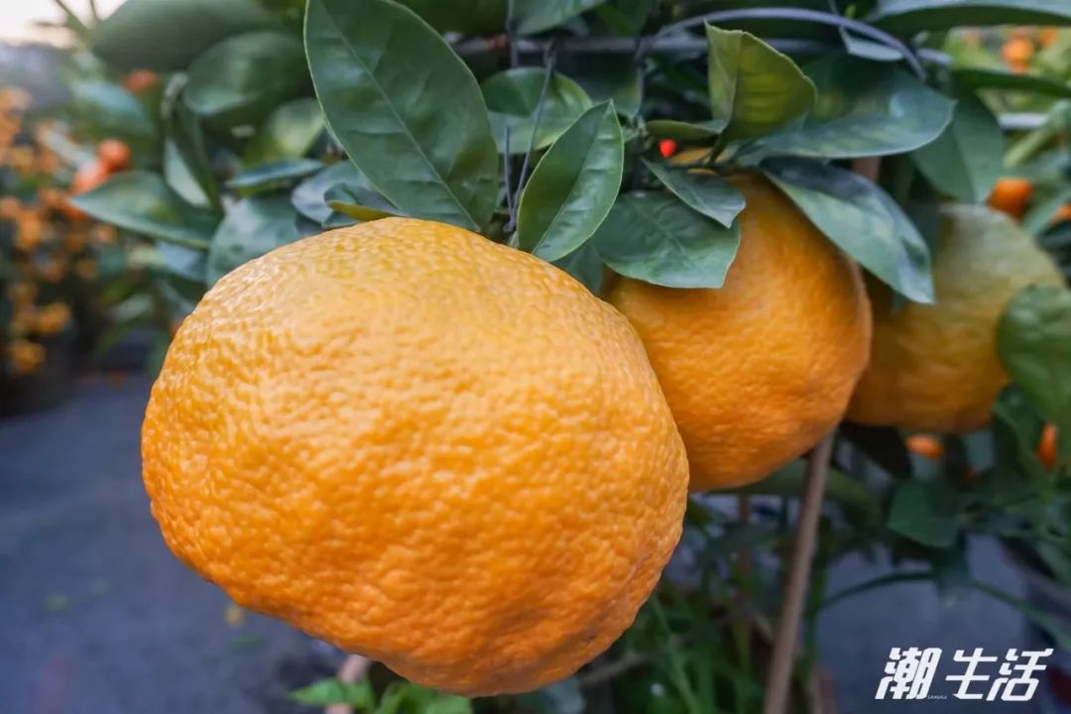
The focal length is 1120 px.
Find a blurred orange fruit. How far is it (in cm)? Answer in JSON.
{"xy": [758, 345], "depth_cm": 27.1}
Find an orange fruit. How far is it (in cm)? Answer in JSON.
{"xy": [419, 454], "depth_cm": 22.0}
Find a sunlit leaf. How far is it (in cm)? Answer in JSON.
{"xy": [859, 221], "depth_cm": 28.7}
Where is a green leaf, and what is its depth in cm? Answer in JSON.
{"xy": [860, 113], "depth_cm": 30.1}
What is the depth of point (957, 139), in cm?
33.8
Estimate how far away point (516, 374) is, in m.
0.226
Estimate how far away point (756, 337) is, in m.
0.271
